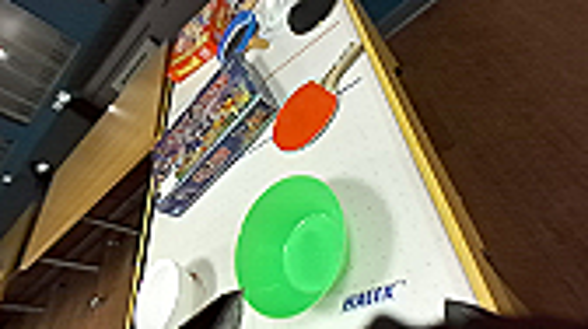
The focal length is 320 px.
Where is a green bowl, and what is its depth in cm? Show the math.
Pixel: (292, 253)
Endpoints: (253, 209), (330, 286)
Size in the image = √((330 - 253)² + (286 - 209)²) = 109 px
True size ≈ 16.5 cm
Distance from the camera = focal length × true size / size in the image = 320 × 16.5 / 109 = 48.4 cm
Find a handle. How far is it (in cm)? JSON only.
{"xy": [355, 50], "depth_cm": 59.6}
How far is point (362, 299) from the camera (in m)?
0.409
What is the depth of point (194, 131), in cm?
81.5
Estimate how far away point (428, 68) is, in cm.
145.8
